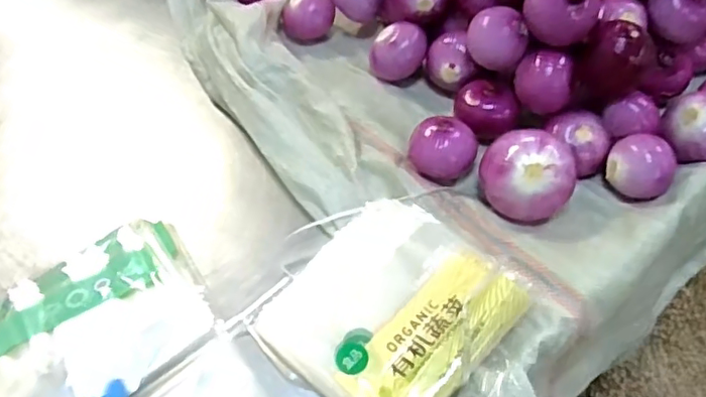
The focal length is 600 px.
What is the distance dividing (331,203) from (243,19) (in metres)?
0.316

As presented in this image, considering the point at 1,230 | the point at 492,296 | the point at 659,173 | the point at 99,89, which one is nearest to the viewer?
the point at 492,296

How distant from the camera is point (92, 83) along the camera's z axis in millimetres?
949

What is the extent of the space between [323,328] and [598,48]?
44.2cm

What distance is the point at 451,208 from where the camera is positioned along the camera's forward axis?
2.290 ft

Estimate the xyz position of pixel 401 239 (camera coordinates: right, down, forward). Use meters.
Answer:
(0.054, 0.045, 0.656)

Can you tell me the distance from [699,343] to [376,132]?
3.968ft

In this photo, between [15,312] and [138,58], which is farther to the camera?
[138,58]

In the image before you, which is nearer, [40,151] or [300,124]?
[300,124]

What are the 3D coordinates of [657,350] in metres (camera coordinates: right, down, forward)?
(0.767, 0.383, 1.512)

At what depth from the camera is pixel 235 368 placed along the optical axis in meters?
0.600

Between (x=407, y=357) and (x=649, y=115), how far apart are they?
0.411 m

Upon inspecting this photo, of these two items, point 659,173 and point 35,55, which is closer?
point 659,173

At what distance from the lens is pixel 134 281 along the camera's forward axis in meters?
0.663

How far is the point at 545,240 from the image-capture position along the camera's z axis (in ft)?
2.107

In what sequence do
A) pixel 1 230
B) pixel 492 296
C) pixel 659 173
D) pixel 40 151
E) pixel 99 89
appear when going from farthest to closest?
pixel 99 89
pixel 40 151
pixel 1 230
pixel 659 173
pixel 492 296

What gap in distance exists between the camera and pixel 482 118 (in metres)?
0.739

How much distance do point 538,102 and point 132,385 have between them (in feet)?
1.791

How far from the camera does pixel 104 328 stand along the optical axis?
0.624 m

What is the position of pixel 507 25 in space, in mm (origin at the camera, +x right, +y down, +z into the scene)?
(186, -208, 719)

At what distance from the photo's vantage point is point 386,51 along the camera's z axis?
79.9 cm

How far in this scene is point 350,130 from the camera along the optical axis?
2.429 feet

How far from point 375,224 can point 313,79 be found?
0.796ft
